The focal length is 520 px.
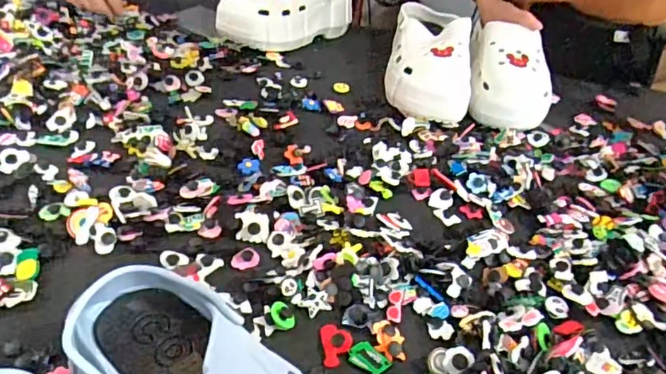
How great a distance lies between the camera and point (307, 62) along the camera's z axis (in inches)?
32.56

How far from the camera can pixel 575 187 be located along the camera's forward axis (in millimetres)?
612

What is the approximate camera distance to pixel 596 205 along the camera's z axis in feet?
1.942

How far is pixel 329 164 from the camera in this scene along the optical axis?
0.603 m

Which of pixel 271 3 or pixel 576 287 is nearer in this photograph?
pixel 576 287

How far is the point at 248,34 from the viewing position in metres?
0.791

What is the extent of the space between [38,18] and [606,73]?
0.897 m

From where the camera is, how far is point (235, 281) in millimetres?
461

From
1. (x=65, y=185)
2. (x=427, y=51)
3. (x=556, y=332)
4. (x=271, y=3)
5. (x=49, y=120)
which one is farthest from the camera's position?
(x=271, y=3)

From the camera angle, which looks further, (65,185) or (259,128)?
(259,128)

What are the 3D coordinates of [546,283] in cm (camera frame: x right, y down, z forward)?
(20.3, 9.2, 48.6)

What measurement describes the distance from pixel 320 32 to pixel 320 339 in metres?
0.595

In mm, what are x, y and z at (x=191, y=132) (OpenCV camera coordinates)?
(-167, -65, 624)

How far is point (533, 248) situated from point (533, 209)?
0.196 ft

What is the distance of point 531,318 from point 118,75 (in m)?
0.585

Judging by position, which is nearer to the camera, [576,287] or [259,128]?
[576,287]

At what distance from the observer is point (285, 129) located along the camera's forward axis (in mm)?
655

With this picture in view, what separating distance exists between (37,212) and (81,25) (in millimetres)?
422

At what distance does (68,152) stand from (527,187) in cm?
51.3

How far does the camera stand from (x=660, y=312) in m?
0.462

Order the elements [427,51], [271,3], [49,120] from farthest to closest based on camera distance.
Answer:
1. [271,3]
2. [427,51]
3. [49,120]

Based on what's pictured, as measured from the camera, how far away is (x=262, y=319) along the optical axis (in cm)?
42.7

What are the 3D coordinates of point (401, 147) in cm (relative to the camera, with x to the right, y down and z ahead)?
(8.6, -4.9, 65.4)
